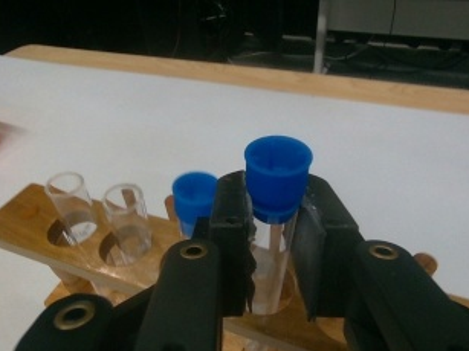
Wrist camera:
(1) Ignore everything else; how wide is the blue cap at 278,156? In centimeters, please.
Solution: 1.4 centimeters
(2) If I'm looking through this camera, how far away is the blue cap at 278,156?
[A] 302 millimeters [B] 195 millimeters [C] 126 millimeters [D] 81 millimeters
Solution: D
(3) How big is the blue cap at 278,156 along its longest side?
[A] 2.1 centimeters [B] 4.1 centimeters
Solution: A
